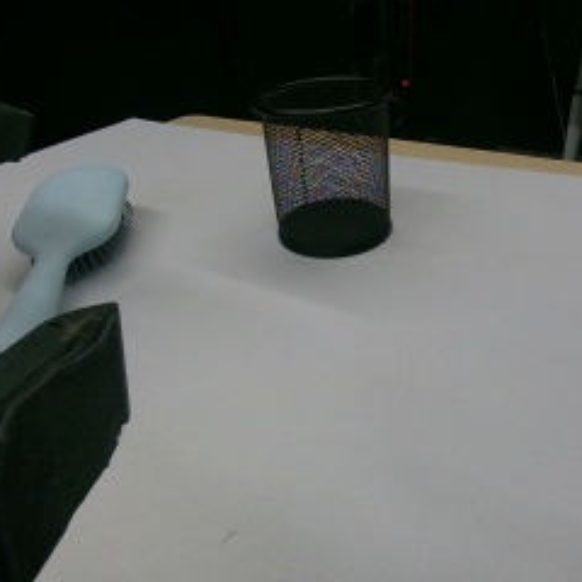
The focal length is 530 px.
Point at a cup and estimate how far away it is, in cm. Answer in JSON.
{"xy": [323, 115], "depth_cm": 30.1}
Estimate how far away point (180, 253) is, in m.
0.38
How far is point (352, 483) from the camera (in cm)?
21.0
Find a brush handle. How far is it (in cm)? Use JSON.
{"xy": [35, 306], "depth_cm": 29.4}
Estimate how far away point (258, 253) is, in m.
0.37
